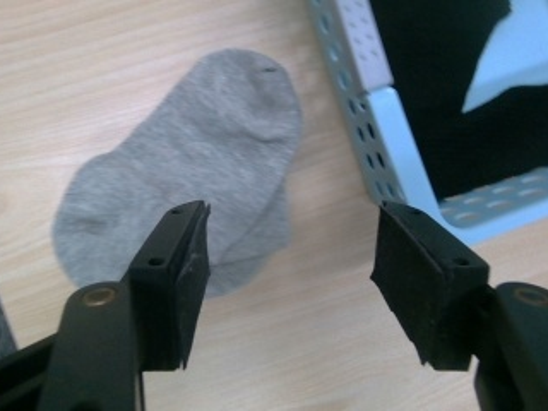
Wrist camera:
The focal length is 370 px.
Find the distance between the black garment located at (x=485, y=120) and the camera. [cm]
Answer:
21.3 cm from the camera.
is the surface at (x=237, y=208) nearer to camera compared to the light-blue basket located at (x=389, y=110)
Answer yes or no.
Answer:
no
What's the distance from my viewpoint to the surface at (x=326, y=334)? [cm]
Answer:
Close to 22.8 cm.
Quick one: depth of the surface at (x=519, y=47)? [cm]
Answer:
22.5 cm from the camera.
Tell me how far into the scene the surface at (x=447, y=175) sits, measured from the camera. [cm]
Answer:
Roughly 20.2 cm.
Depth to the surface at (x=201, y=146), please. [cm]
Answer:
That's 20.6 cm.
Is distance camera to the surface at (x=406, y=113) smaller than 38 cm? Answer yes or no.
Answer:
yes
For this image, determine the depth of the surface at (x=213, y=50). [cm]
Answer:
I'd say 20.7 cm.
